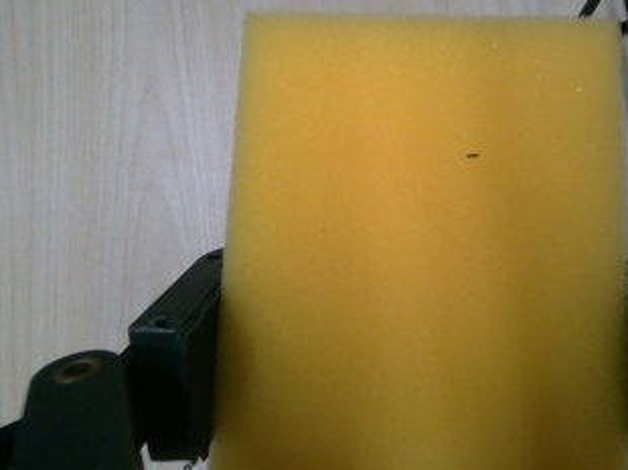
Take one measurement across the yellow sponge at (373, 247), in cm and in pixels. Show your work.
Real size ≈ 6.3 cm
Edges: (227, 247), (624, 247)
Size in pixels = 624 − 227 = 397 px
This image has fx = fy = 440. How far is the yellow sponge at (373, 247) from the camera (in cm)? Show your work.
Distance from the camera = focal length × real size ÷ size in pixels = 440 × 6.3 ÷ 397 = 7.0 cm
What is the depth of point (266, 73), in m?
0.069
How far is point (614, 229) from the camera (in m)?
0.069
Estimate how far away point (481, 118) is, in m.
0.068
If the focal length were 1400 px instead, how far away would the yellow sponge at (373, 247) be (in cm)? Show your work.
Distance from the camera = focal length × real size ÷ size in pixels = 1400 × 6.3 ÷ 397 = 22.2 cm
